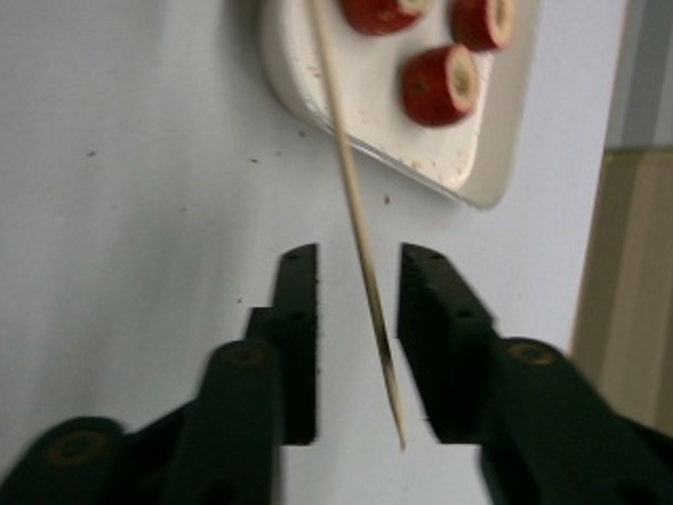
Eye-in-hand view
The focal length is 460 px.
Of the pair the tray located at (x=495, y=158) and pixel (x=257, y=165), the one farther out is the tray located at (x=495, y=158).
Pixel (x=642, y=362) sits 127.7 cm from the camera.
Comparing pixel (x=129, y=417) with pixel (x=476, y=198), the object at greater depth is pixel (x=476, y=198).
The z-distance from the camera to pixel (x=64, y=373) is 9.9 cm.
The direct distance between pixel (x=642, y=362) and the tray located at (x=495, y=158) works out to 134.9 cm.
